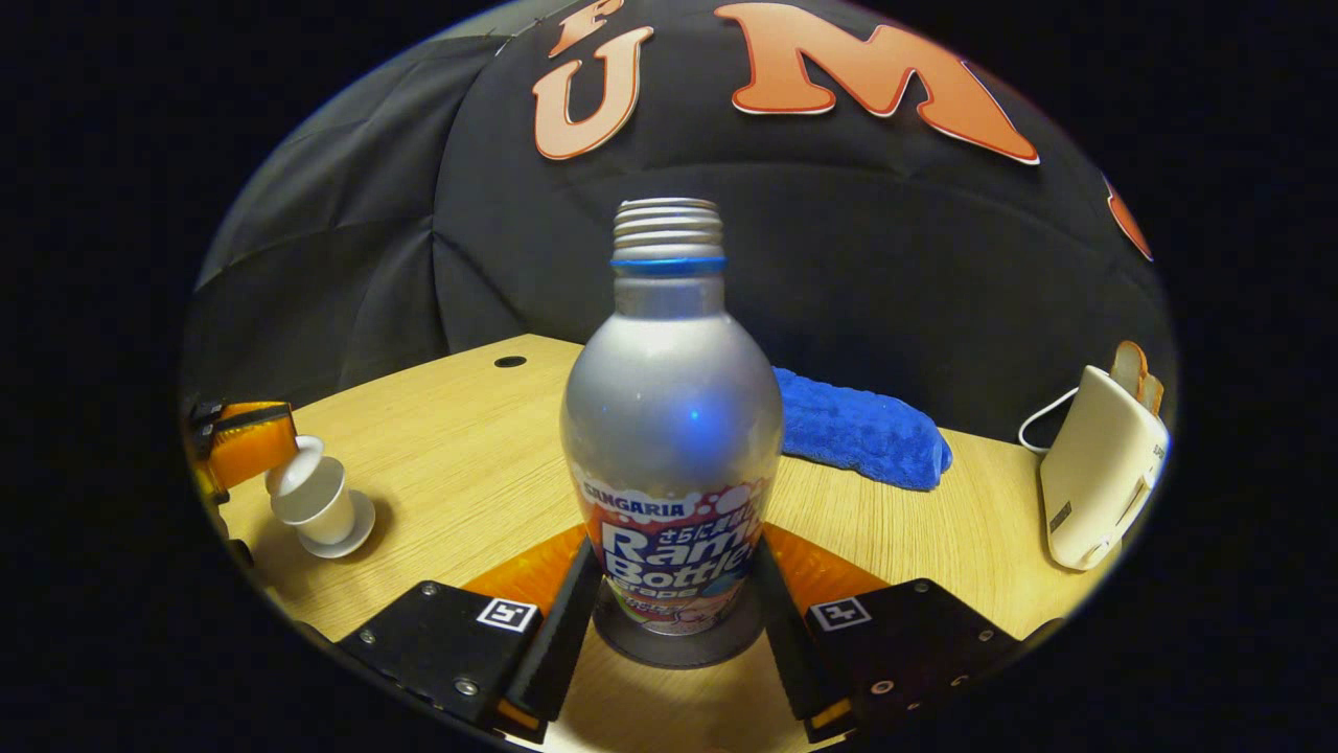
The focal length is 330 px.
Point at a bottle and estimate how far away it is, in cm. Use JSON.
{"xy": [671, 398], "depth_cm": 6.8}
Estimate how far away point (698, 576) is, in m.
0.089
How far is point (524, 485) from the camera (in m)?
0.233
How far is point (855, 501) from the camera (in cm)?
20.7
